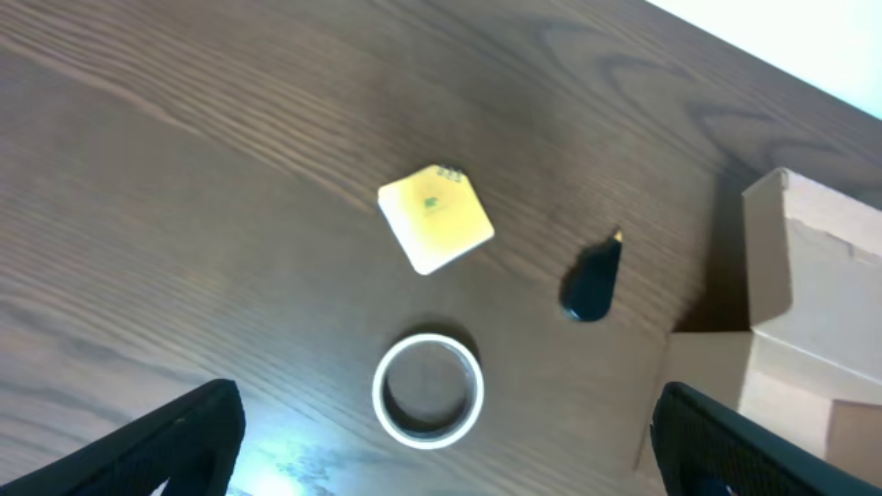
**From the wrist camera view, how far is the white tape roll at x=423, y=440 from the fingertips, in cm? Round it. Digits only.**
29

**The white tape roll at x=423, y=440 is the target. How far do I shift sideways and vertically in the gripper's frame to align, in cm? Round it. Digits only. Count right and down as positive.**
[-2, 22]

